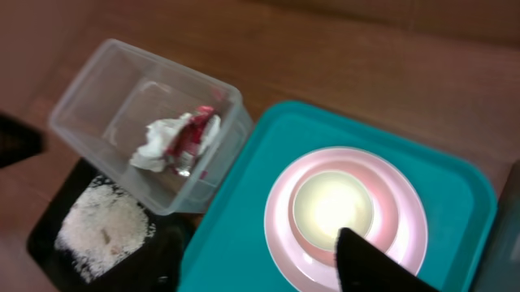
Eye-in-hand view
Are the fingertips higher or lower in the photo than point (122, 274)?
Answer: higher
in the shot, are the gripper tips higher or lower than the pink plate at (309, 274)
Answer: higher
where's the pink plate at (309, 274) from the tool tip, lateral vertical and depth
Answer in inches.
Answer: right: 2.4 in; down: 7.9 in; forward: 5.9 in
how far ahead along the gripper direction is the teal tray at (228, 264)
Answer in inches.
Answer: 7.3 in
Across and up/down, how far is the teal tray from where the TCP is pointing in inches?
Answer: left: 1.6 in; down: 8.9 in
